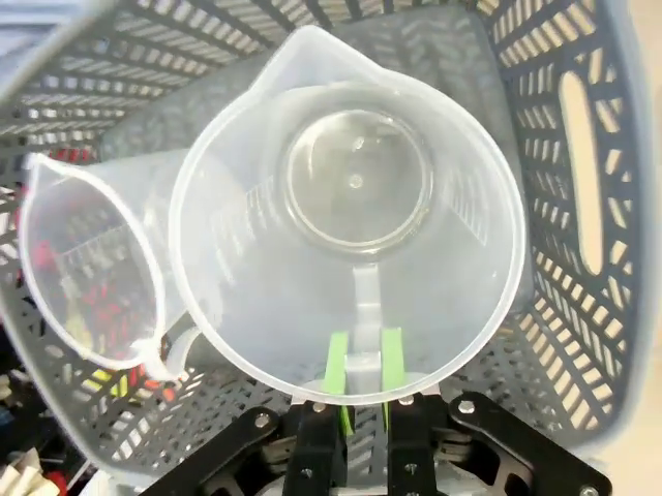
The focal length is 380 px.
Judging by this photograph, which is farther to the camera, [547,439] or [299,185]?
[299,185]

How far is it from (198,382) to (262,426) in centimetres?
19.4

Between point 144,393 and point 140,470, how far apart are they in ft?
0.247

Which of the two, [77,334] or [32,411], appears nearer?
[77,334]

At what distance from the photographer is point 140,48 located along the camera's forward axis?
0.137 m

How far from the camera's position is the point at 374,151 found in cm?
19.5

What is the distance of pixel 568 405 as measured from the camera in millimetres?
146

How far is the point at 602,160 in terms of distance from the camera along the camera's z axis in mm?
108

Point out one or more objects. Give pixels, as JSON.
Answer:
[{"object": "clear measuring beaker", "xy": [352, 186]}]

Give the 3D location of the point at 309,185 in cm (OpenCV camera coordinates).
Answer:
(-1.4, -3.8, 20.5)

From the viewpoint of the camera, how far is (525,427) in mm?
83

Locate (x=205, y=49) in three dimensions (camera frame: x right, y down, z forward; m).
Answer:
(-0.067, -0.106, 0.167)

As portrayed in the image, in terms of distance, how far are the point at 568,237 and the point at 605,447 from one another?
0.102 meters

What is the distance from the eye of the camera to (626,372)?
11.1cm

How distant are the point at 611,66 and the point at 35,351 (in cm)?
29.9

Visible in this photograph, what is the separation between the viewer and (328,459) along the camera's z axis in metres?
0.083

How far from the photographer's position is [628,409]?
0.361 ft

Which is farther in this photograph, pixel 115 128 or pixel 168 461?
pixel 115 128
